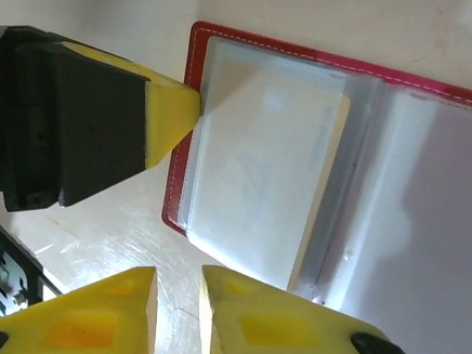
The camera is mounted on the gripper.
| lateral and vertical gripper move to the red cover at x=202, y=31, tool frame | 1.0 cm right and 2.9 cm up |
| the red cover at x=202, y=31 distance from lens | 18.6 cm |
